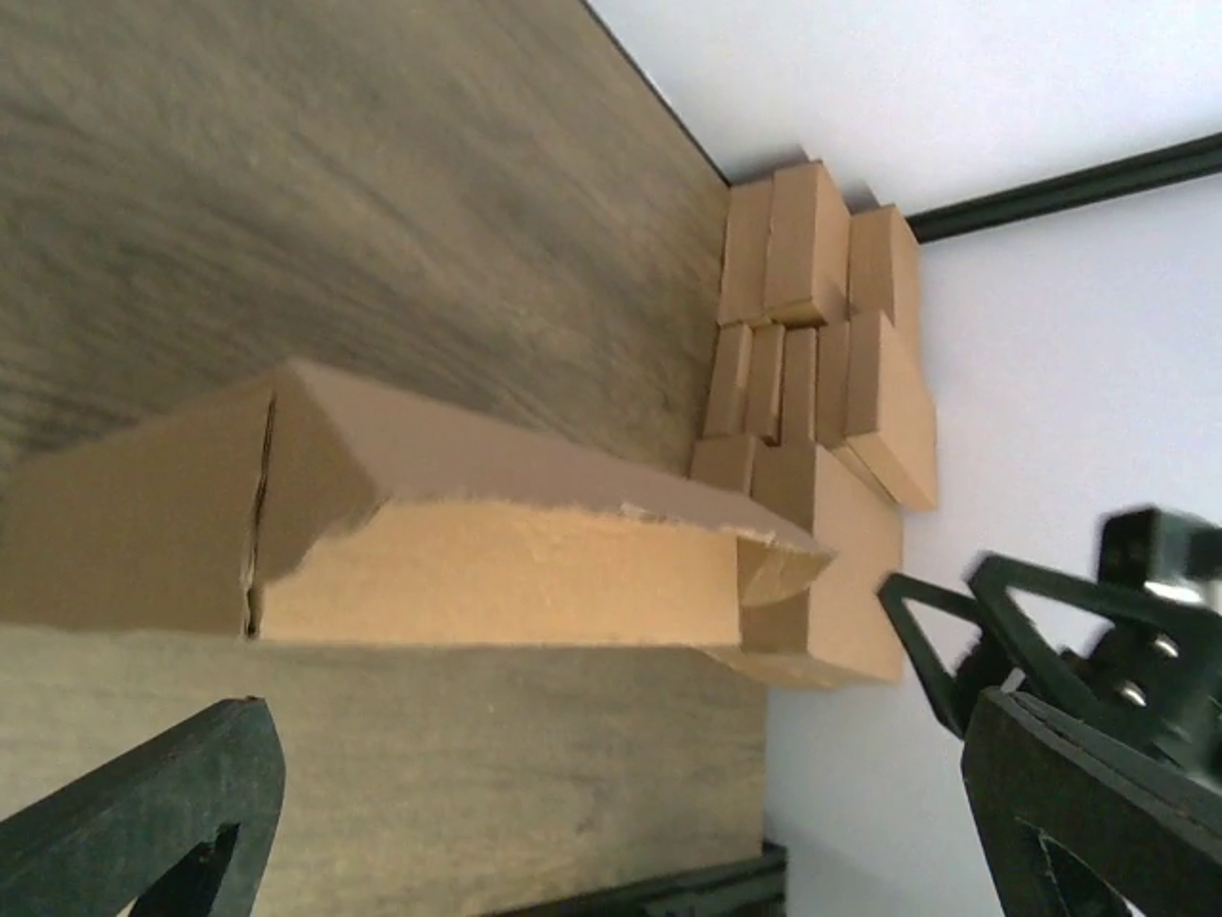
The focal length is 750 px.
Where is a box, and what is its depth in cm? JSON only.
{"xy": [312, 505], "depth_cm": 16.7}
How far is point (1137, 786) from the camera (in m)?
0.066
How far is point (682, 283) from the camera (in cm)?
74.1
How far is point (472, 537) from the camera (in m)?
0.234
